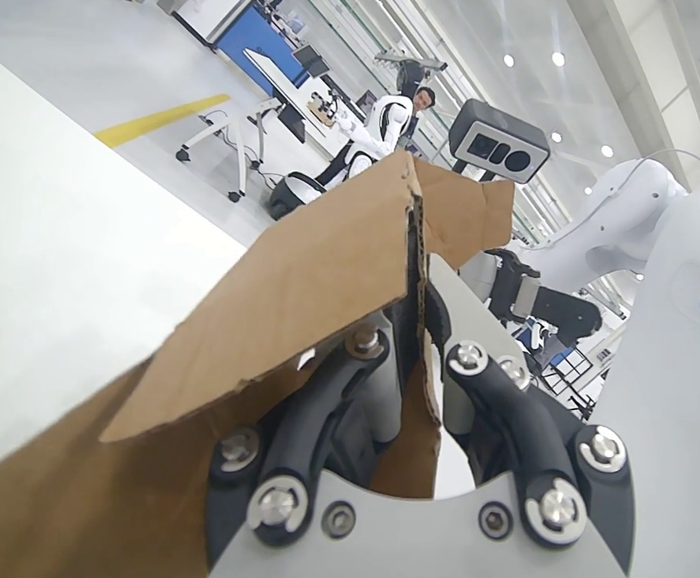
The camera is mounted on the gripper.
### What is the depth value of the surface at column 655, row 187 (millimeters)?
348 millimeters

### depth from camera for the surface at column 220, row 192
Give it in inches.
105.3 inches

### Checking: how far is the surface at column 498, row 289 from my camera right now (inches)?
9.3 inches

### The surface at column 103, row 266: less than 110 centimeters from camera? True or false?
True

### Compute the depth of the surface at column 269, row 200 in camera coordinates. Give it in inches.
121.2 inches

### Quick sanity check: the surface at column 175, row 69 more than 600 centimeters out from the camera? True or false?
False

